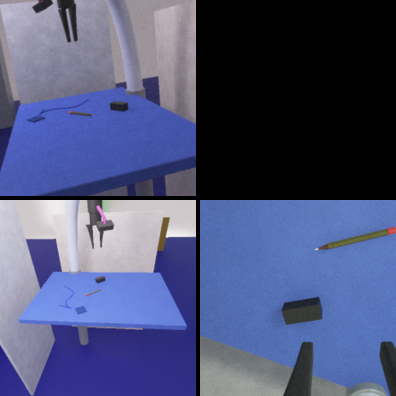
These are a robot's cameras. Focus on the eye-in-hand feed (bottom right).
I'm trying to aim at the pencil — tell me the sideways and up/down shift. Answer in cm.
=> Right by 3.8 cm / up by 0.0 cm
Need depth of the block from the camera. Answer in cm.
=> 40.8 cm
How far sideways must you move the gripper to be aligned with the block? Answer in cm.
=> Left by 5.0 cm
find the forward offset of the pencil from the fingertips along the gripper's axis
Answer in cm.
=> 26.2 cm
